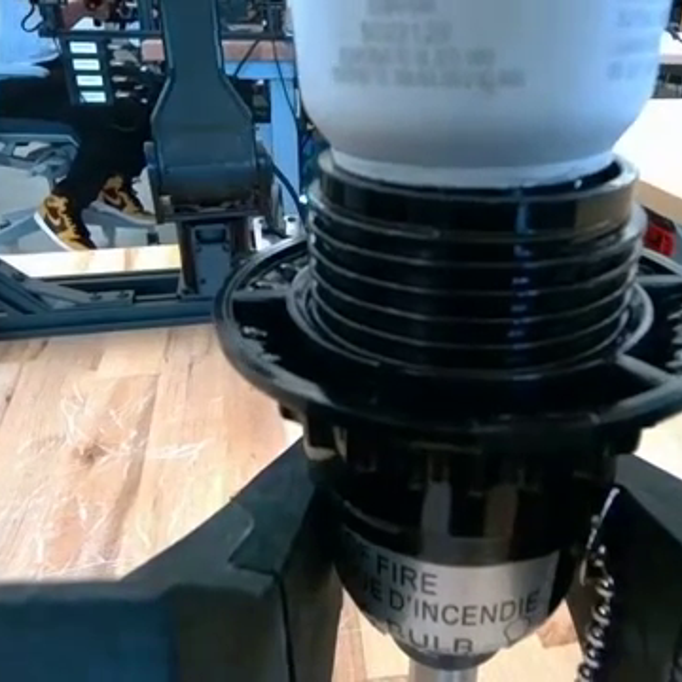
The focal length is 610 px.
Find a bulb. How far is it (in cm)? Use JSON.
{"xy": [470, 71], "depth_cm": 5.5}
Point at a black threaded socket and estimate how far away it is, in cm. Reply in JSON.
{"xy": [463, 387], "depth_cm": 6.4}
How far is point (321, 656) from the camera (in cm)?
7.7
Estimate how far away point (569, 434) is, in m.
0.061
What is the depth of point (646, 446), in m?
0.362
